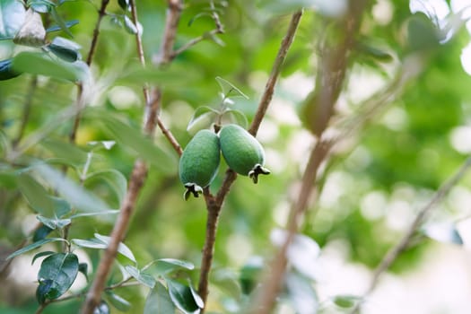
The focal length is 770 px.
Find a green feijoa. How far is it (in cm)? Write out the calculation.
Location: (199, 162)
Opposite edges: (187, 198), (208, 130)
Size in the image = √((208 - 187)² + (198 - 130)²) = 71 px
Real size ≈ 5.5 cm
Distance = focal length · real size / size in the image = 770 · 5.5 / 71 = 59.6 cm
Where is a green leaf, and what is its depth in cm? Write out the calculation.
Location: (140, 144)
Opposite edges: (100, 117), (176, 170)
Size in the image = √((176 - 100)² + (170 - 117)²) = 93 px
Real size ≈ 6.0 cm
Distance = focal length · real size / size in the image = 770 · 6.0 / 93 = 49.7 cm
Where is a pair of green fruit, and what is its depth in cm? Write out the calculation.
Location: (210, 157)
Opposite edges: (179, 170), (261, 145)
Size in the image = √((261 - 179)² + (170 - 145)²) = 86 px
Real size ≈ 6.5 cm
Distance = focal length · real size / size in the image = 770 · 6.5 / 86 = 58.2 cm
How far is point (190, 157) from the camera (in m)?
0.59
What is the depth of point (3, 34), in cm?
58.6
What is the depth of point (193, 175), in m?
0.59
